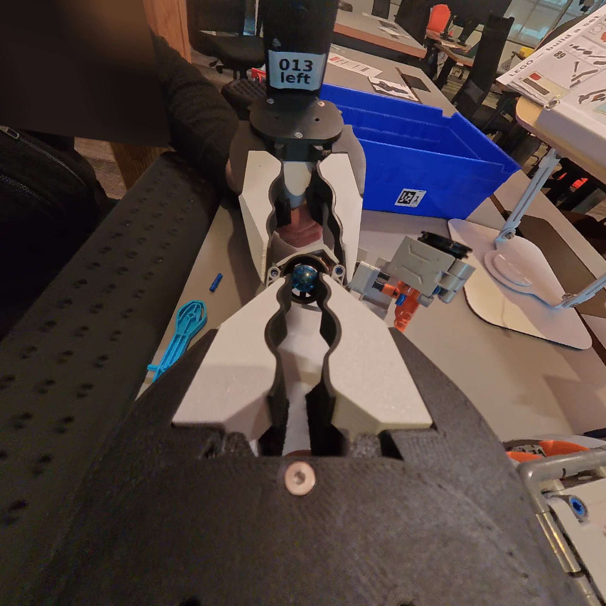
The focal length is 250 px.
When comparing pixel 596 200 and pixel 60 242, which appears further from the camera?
pixel 596 200

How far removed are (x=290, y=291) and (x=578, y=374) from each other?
376mm

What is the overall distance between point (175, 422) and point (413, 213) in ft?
1.533

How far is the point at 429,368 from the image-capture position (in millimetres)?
79

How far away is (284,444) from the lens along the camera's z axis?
197 millimetres

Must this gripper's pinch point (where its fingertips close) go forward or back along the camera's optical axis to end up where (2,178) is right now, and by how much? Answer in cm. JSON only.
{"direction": "forward", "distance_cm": 3.4}

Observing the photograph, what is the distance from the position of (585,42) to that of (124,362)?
610 millimetres

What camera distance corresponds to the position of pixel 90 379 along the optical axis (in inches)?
7.05

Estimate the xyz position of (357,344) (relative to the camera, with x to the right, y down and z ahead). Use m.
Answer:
(0.018, 0.014, 0.087)

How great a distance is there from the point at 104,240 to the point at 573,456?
369 mm

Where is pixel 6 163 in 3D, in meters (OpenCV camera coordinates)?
(-0.223, -0.105, 0.191)

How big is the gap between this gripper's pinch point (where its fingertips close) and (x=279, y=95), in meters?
0.161

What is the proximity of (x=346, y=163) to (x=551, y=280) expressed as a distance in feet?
1.340

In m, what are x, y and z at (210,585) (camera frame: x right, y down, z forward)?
(-0.014, 0.042, 0.038)

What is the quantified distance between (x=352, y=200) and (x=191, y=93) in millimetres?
296

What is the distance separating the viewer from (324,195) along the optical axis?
19.0cm

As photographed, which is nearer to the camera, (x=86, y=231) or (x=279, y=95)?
(x=279, y=95)

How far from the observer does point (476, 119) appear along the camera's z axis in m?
2.153

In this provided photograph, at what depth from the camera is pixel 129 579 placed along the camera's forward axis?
3.8 centimetres

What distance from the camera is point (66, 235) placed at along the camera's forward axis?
0.244 m

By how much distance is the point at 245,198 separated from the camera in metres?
0.170

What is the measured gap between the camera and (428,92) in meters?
1.103

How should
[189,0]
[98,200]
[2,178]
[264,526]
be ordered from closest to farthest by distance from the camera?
[264,526]
[2,178]
[98,200]
[189,0]

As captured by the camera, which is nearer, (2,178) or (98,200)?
(2,178)

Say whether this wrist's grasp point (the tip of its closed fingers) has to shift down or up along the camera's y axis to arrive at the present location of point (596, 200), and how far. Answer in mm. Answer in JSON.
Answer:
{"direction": "up", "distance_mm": 716}

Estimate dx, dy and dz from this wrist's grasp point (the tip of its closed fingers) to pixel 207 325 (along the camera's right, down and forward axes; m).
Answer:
(-0.092, 0.036, 0.091)

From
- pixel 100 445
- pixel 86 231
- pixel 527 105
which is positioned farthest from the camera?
pixel 527 105
